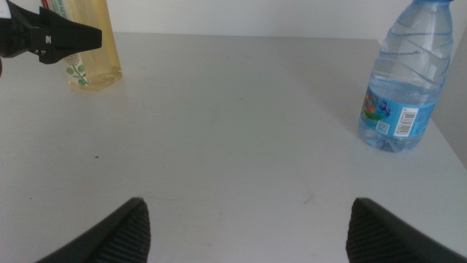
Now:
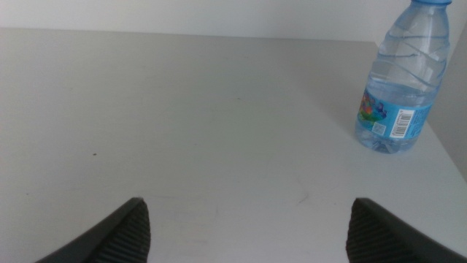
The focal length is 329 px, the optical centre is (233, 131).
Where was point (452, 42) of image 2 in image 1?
[455, 38]
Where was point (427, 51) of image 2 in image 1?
[430, 48]
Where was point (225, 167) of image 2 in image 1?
[228, 168]
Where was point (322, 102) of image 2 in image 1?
[325, 101]
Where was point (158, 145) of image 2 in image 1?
[160, 147]
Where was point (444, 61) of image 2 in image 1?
[447, 58]
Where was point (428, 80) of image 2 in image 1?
[432, 78]
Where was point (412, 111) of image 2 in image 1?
[416, 109]
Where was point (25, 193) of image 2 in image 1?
[27, 197]
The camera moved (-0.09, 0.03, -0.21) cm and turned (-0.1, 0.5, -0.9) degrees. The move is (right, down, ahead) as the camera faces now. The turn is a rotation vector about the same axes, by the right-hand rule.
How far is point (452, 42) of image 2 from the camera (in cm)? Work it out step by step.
In image 1: (455, 38)
Lens distortion: small
Corrected for the turn = (455, 38) rotated by (0.1, -0.5, 0.9) degrees = (452, 41)
Parallax in y = 41 - 42 = -1 px, too small to triangulate
Depth ≈ 59.0 cm
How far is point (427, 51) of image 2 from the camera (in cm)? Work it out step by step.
In image 1: (430, 48)
Lens distortion: small
Corrected for the turn = (430, 48) rotated by (0.1, -0.5, 0.9) degrees = (427, 51)
Parallax in x = 427 - 427 = 0 px, too small to triangulate
Depth ≈ 28.7 cm
